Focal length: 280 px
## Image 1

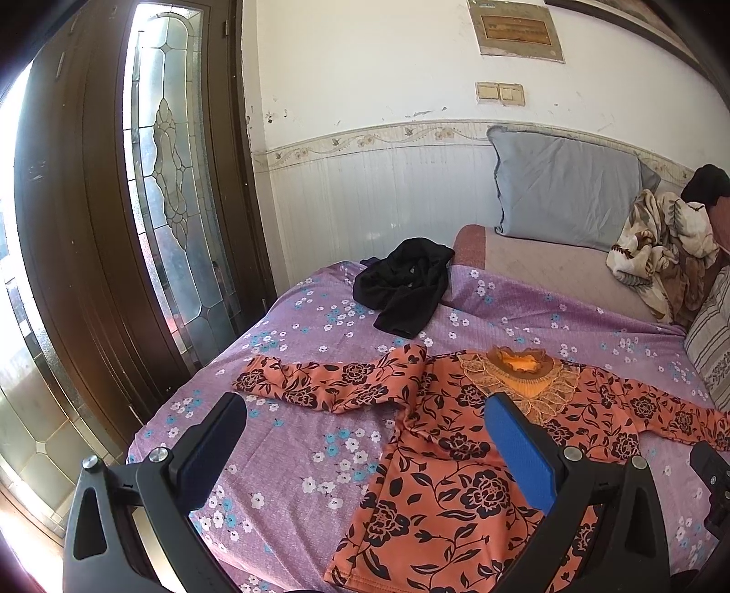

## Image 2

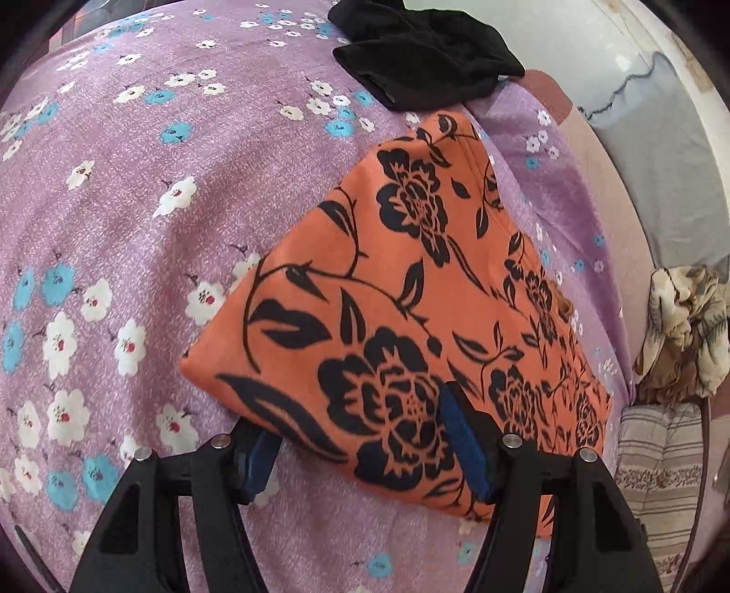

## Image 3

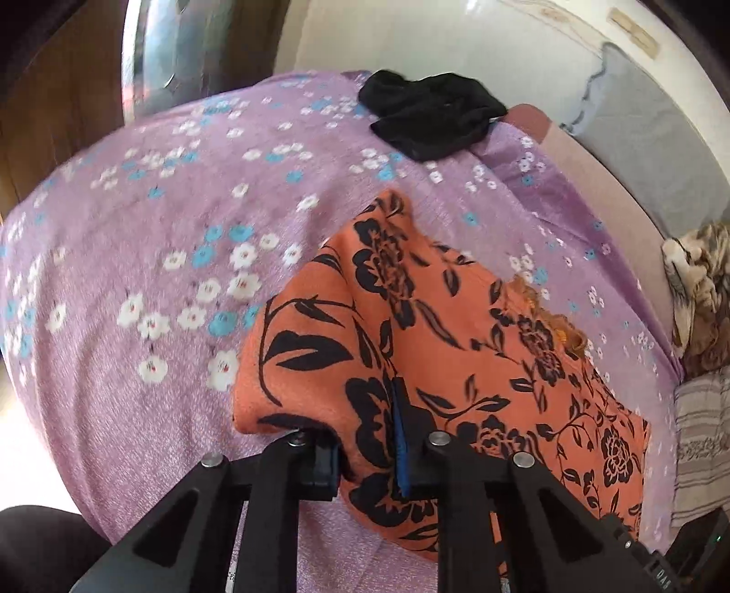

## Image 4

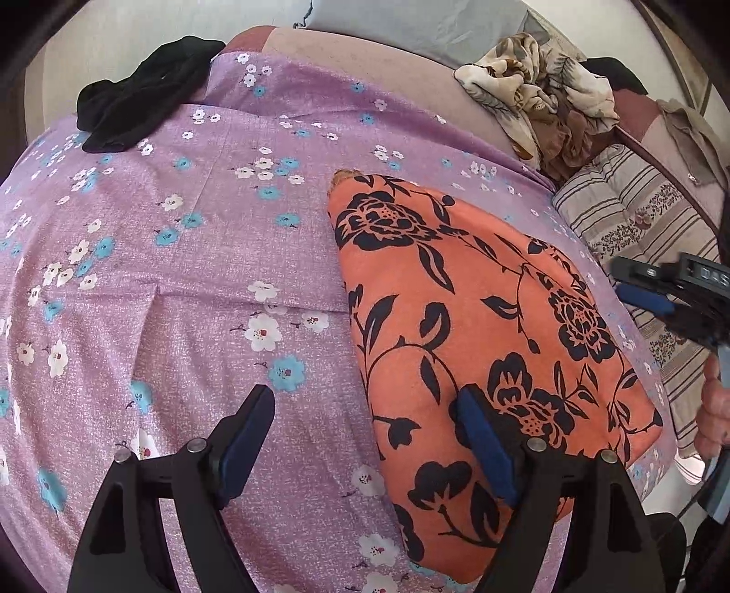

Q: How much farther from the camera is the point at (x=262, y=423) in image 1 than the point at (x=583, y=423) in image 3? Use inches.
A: 10.7
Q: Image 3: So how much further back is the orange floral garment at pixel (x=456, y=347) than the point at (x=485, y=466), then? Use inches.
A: 4.9
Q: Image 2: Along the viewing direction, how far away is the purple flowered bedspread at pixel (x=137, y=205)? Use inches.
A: 3.7
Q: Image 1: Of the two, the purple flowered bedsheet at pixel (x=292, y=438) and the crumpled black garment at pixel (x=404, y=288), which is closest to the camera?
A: purple flowered bedsheet
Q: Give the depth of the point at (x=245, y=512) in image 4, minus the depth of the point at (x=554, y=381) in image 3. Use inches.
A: -4.2
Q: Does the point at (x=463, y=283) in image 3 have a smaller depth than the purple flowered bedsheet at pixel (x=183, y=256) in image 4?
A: Nope
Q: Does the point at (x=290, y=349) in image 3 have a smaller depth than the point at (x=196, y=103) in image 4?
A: Yep
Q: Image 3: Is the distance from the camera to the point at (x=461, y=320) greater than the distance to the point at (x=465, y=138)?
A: Nope
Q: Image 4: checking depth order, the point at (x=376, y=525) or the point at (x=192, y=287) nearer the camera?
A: point at (x=376, y=525)
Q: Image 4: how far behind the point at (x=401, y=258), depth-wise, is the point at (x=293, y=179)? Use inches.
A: 4.7
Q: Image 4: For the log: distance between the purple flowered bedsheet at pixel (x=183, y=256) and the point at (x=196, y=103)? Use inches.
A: 15.7
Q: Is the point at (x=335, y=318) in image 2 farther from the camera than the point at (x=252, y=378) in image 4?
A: Nope
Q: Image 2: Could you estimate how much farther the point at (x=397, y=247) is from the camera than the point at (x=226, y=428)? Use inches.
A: 1.6
